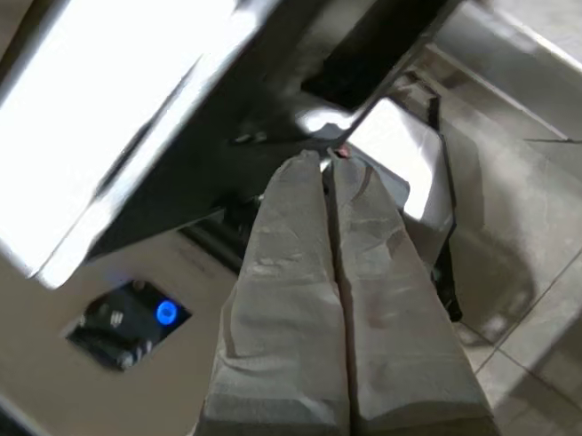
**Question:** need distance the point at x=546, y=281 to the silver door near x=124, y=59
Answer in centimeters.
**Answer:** ~122.5 centimeters

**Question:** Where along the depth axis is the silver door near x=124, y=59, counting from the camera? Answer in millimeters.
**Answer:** ~90 millimeters

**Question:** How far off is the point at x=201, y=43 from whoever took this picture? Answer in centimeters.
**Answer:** ~9.1 centimeters

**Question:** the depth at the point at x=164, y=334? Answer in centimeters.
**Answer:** ~29.6 centimeters

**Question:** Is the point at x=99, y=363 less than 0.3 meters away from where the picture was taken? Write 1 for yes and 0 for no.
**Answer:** 1

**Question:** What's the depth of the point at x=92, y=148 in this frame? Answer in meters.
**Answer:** ~0.093 meters

